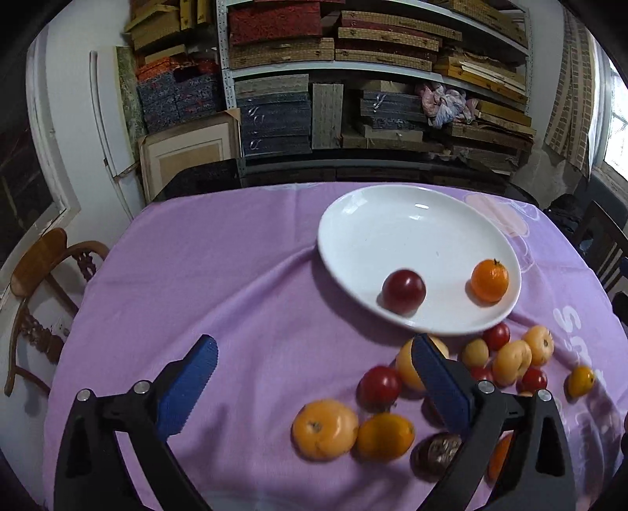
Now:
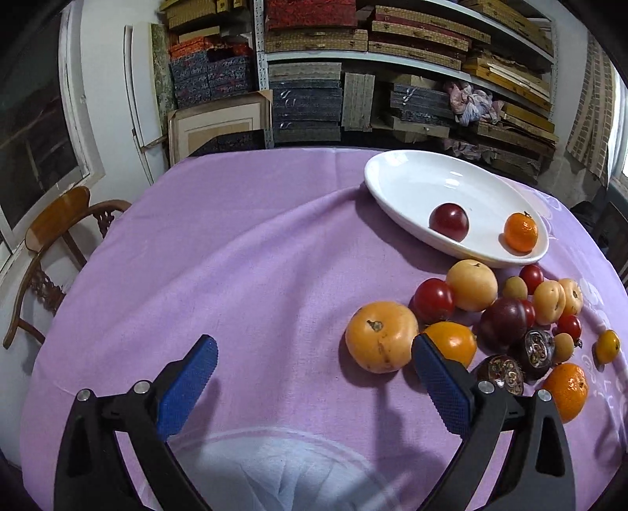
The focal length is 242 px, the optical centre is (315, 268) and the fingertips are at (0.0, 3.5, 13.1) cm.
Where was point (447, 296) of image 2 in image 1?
[392, 384]
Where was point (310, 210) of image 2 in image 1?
[264, 284]
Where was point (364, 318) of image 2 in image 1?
[306, 418]
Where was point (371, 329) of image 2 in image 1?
[311, 430]
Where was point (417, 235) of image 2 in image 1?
[369, 309]
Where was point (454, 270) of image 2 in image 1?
[402, 354]
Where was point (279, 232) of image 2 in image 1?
[233, 315]
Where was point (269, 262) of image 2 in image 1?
[226, 347]
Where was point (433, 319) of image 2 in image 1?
[377, 406]
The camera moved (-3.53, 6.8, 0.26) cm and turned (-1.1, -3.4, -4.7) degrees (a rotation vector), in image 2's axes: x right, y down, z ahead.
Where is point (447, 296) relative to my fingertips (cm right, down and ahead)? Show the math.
In image 1: (392, 384)
Lens distortion: too large to triangulate
Depth by eye ≈ 15.1 cm
Right of the camera ≈ 9.2 cm
Down from the camera ≈ 2.0 cm
From the fingertips = (right, down, depth) − fingertips = (9.2, 2.0, 15.1) − (0.0, 3.5, 13.1) = (9.2, -1.5, 2.0) cm
Between the fingers? no
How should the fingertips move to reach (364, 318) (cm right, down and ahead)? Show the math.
In image 1: (306, 418)
Lens distortion: too large to triangulate
Depth by eye ≈ 13.8 cm
Right of the camera = (x − centre x) × depth ÷ focal length = (364 − 315) × 13.8 ÷ 242 = 2.8 cm
Down from the camera = (y − centre y) × depth ÷ focal length = (318 − 268) × 13.8 ÷ 242 = 2.9 cm
From the fingertips = (right, down, depth) − fingertips = (2.8, 2.9, 13.8) − (0.0, 3.5, 13.1) = (2.8, -0.6, 0.7) cm
Between the fingers? maybe
